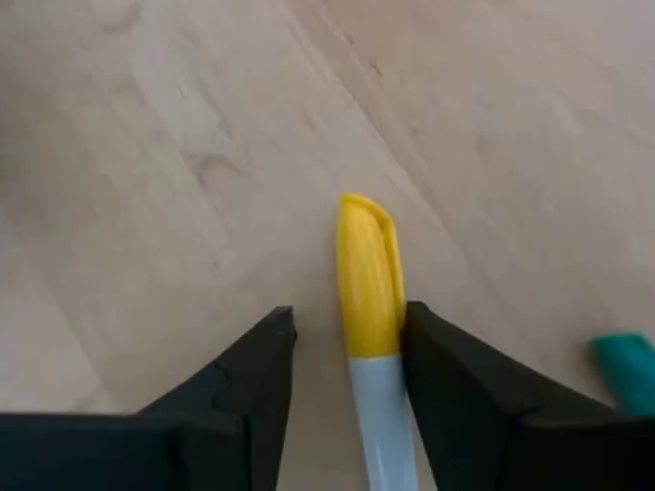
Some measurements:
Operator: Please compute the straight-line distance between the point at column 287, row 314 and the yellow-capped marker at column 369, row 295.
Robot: around 1.9 centimetres
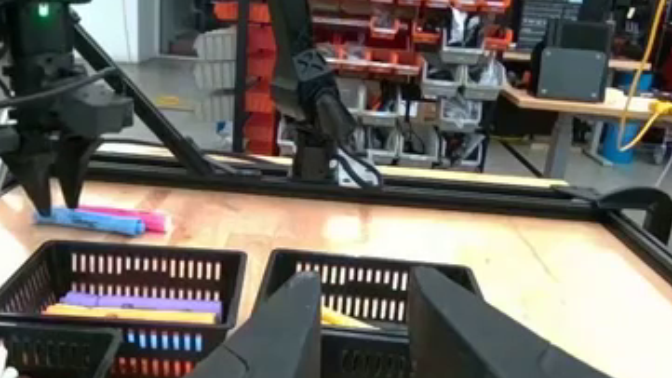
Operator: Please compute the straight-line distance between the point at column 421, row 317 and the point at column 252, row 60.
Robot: around 246.3 centimetres
